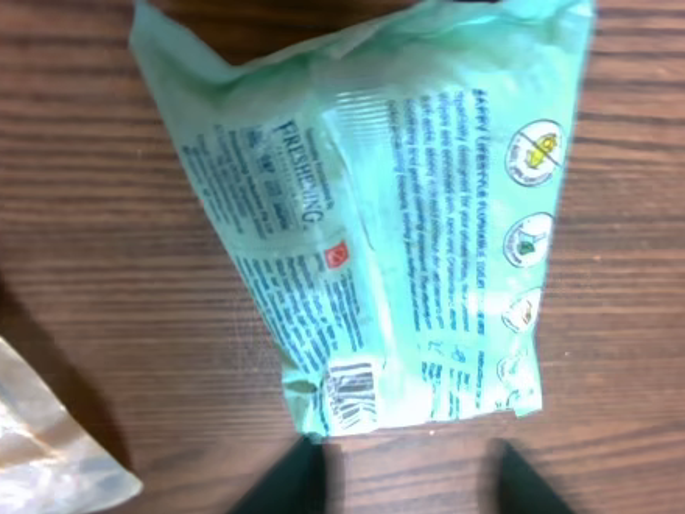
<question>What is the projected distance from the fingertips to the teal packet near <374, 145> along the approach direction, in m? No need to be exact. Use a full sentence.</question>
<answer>The teal packet near <374, 145> lies ahead of the gripper tips, along the gripper axis, by 0.02 m.</answer>
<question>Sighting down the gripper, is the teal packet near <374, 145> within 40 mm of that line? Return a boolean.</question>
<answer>false</answer>
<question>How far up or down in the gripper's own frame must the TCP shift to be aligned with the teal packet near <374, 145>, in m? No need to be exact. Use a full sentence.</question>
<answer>The up/down move of the end effector in its own frame that lines it up with the teal packet near <374, 145> is 0.05 m up.</answer>
